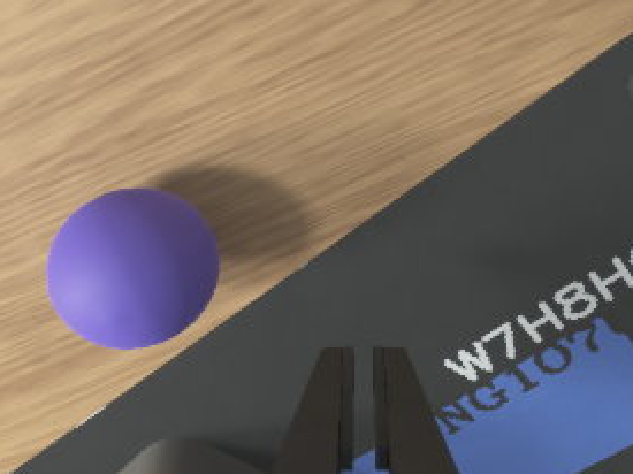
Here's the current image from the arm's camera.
Query: Ranking the spot at (475, 468) and the spot at (369, 31) by distance from the camera, which comes out farther?
Result: the spot at (475, 468)
Query: The ball at pixel (132, 268): more than 0.05 meters from the lens or not? Yes or no?
Result: yes
Query: Camera distance of the spot at (346, 311)? Report lengths in m. No need to be exact.
Result: 0.18 meters
